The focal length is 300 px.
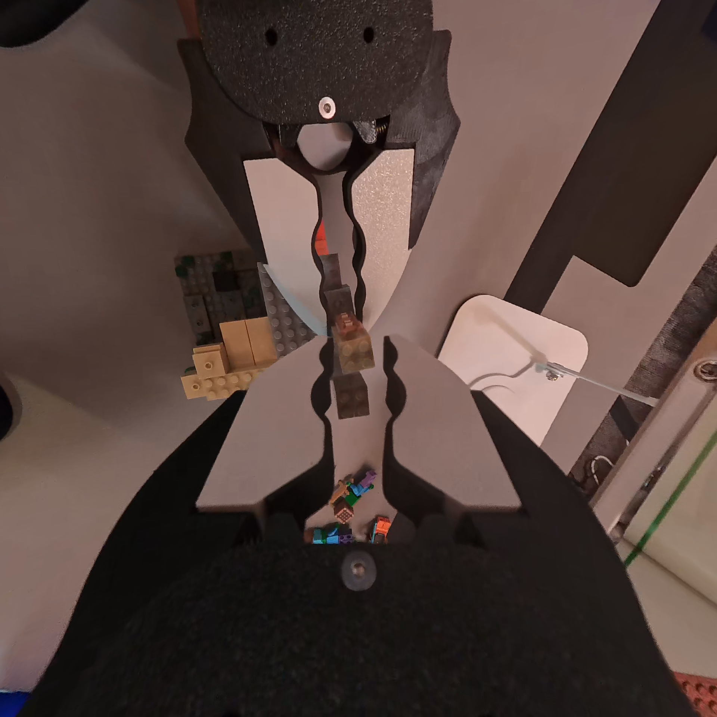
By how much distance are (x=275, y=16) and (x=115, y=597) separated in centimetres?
14.8

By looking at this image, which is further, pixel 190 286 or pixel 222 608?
pixel 190 286

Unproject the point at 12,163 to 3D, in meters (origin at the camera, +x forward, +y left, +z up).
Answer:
(0.223, 0.257, 0.145)

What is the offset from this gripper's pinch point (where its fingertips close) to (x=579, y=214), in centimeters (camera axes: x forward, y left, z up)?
(15.3, -21.8, 13.4)

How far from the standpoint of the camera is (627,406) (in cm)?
126.4

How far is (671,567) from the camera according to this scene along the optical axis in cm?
15.2

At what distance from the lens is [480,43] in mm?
246

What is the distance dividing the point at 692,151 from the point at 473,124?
230 mm

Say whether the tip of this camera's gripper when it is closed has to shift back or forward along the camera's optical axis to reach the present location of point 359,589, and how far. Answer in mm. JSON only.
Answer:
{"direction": "back", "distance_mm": 95}

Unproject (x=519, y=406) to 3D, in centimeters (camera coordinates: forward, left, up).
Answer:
(33.4, -17.9, -5.3)

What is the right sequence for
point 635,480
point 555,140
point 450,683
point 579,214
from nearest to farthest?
1. point 450,683
2. point 635,480
3. point 555,140
4. point 579,214

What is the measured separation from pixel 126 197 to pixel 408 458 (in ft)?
0.984

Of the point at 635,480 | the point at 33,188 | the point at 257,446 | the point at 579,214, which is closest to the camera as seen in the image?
the point at 257,446

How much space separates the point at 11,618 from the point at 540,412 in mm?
622

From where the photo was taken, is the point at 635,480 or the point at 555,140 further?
the point at 555,140

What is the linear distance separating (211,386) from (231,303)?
0.100 metres

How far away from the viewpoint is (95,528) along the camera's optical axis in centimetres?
31.0

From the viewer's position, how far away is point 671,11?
0.853 ft

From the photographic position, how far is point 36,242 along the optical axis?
0.782ft

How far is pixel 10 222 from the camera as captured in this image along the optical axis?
0.232 meters

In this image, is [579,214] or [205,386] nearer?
[205,386]

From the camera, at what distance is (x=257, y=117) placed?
104 millimetres

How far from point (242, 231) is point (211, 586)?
123mm

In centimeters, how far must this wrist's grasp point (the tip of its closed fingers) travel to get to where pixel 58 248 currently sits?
27.2

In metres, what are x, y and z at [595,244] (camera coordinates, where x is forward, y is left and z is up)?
(0.308, -0.242, 0.116)

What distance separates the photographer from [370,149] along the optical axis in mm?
124

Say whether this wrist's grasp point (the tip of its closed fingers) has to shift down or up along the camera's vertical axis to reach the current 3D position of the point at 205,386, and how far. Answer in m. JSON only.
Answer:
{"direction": "down", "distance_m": 0.026}
